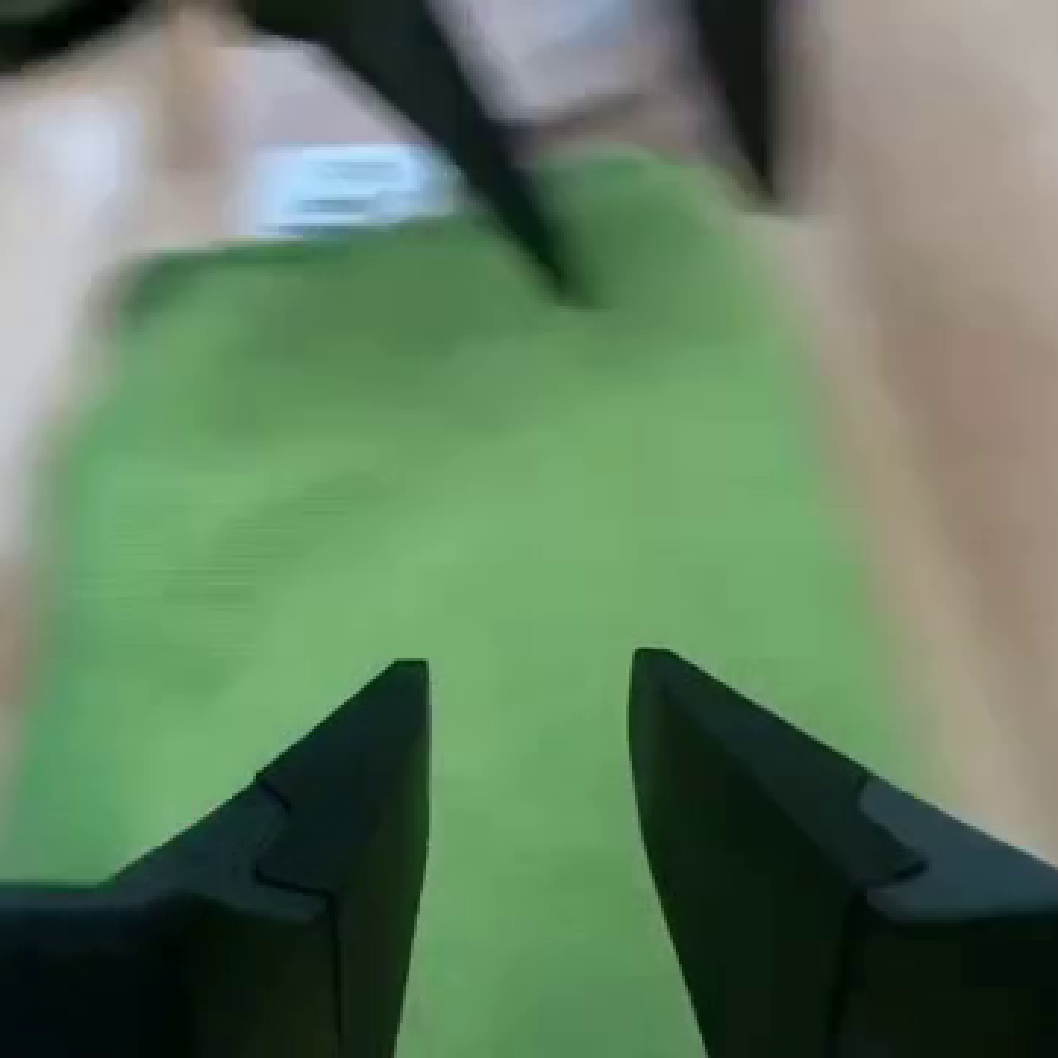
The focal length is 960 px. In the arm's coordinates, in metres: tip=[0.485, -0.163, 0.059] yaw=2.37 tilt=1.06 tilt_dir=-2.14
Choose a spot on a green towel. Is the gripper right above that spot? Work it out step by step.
Green towel: pixel (407, 465)
Where the gripper would land: (640, 869)
Error right in the picture: about -0.040 m
Error up in the picture: about 0.096 m
Picture right, in the arm's axes = (cos(yaw), sin(yaw)) = (cos(2.37), sin(2.37)) = (-0.717, 0.697)
Picture up, in the arm's axes = (-sin(yaw), cos(yaw)) = (-0.697, -0.717)
Move = error right * picture right + error up * picture up = -0.040 * (-0.717, 0.697) + 0.096 * (-0.697, -0.717) = (-0.038, -0.097) m
Target = tip + move = (0.485, -0.163) + (-0.038, -0.097) = (0.447, -0.260) m
Distance to move = sqrt((-0.038)^2 + (-0.097)^2) = 0.104 m
Lined up (within 0.02 m)? 0.104 >= 0.02, so no
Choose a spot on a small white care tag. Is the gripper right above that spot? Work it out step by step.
Small white care tag: pixel (321, 189)
Where the gripper would land: (640, 869)
Error right in the picture: about -0.056 m
Error up in the picture: about 0.175 m
Picture right, in the arm's axes = (cos(yaw), sin(yaw)) = (cos(2.37), sin(2.37)) = (-0.717, 0.697)
Picture up, in the arm's axes = (-sin(yaw), cos(yaw)) = (-0.697, -0.717)
Move = error right * picture right + error up * picture up = -0.056 * (-0.717, 0.697) + 0.175 * (-0.697, -0.717) = (-0.082, -0.165) m
Target = tip + move = (0.485, -0.163) + (-0.082, -0.165) = (0.403, -0.328) m
Distance to move = sqrt((-0.082)^2 + (-0.165)^2) = 0.184 m
Lined up (within 0.02 m)? 0.184 >= 0.02, so no
